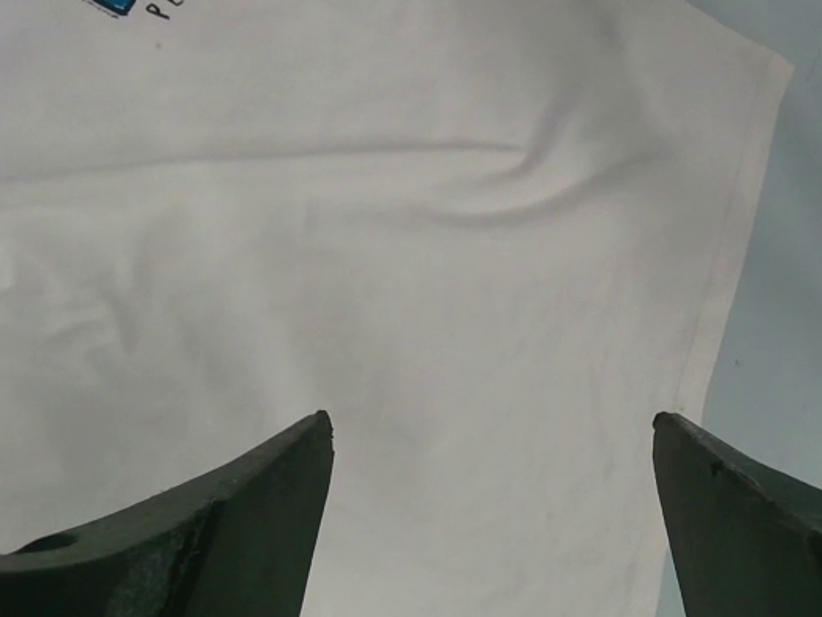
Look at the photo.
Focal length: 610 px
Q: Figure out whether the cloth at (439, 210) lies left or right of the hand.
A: left
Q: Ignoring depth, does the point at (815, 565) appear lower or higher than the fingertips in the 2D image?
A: lower
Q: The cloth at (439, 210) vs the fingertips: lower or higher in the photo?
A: higher
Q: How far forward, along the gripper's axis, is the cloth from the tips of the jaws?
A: about 0.193 metres
